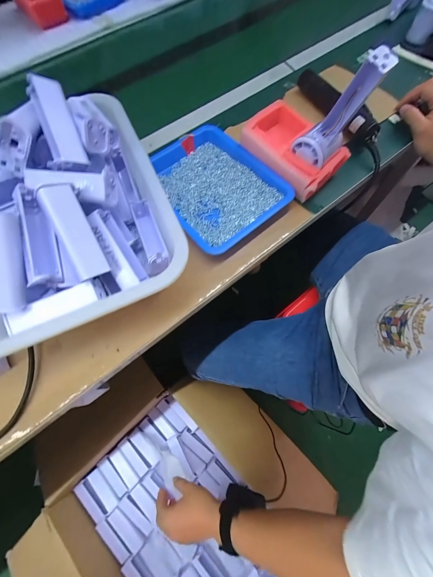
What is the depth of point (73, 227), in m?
0.24
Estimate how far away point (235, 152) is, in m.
0.36
